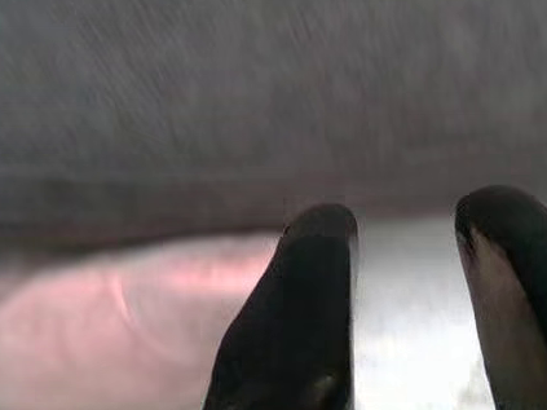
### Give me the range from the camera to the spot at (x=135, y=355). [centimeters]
38.9 cm

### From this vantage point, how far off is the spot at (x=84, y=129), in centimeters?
27.7 cm

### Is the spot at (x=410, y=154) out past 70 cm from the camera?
no

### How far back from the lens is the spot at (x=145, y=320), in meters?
0.371 m

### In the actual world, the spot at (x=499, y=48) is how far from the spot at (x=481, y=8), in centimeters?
2.1 cm

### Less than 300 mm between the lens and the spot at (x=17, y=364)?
no

